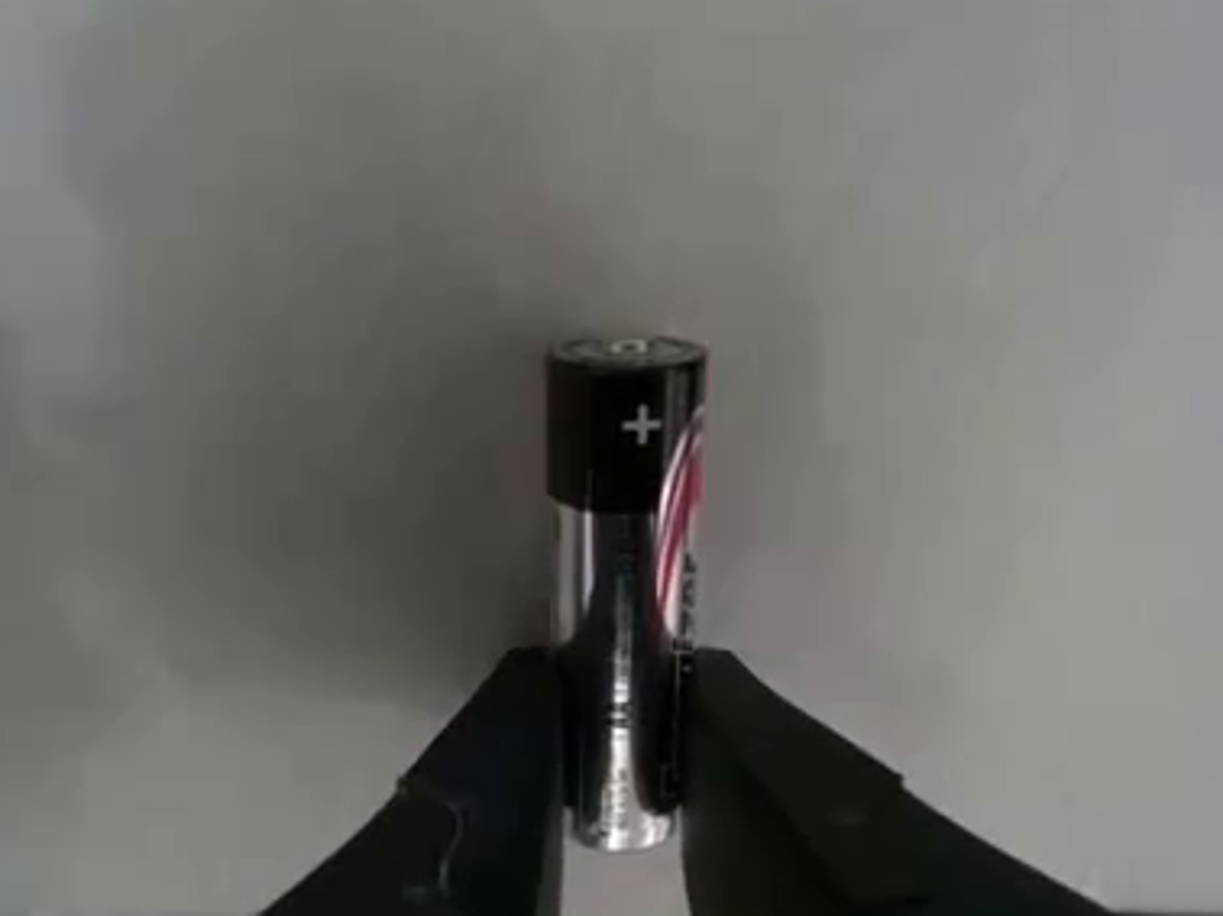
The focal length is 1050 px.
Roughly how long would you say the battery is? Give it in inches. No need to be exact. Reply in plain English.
My estimate is 2 inches.
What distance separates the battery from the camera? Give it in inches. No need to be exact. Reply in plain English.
Roughly 3 inches.
